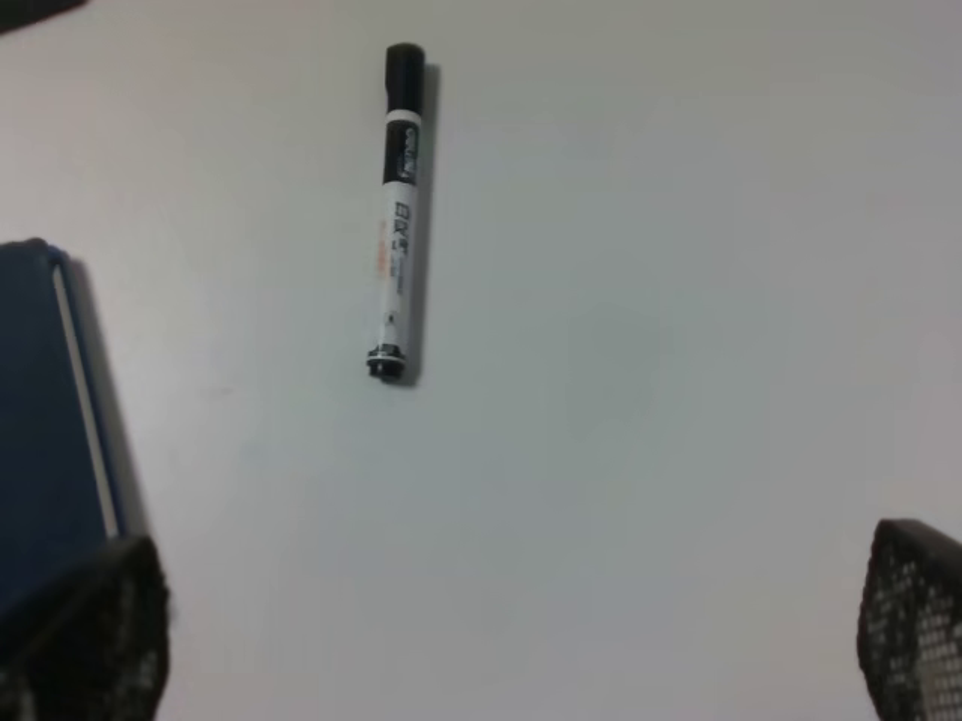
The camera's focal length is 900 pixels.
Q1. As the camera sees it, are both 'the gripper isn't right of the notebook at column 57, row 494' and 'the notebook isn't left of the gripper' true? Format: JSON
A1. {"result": "no"}

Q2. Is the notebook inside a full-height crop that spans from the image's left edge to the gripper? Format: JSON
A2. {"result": "yes"}

